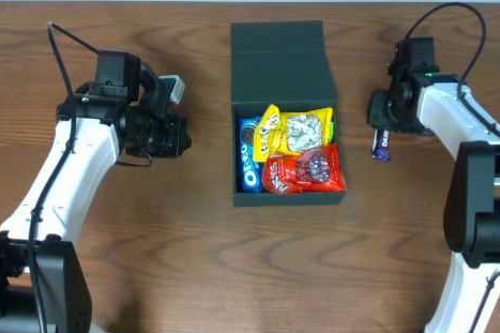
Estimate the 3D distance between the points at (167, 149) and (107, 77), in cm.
14.6
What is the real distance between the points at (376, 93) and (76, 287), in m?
0.631
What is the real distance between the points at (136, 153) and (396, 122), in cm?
44.8
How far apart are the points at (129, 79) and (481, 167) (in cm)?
45.5
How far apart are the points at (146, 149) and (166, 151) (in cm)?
3.1
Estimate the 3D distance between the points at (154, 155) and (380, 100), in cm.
41.8
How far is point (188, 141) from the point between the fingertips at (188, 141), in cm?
1.0
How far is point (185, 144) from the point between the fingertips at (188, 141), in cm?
2.2
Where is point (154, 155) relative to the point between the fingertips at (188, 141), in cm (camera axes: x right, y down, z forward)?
-4.3, 2.8, -8.2
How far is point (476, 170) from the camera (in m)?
0.518
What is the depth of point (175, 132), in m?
0.739
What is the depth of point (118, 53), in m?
0.649
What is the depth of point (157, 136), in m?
0.729
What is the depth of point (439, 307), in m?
0.659
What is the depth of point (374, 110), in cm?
88.5
